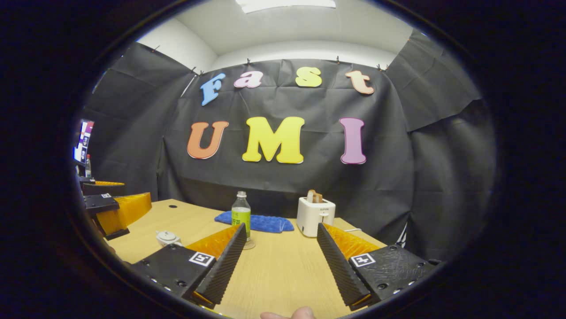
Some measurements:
In this picture, how far from the camera is point (317, 103)? Answer: 0.820 m or so.
please estimate depth for point (342, 138) Answer: 0.718 m, roughly.
For this image, determine the depth of point (347, 222). Answer: Estimated at 0.677 m.
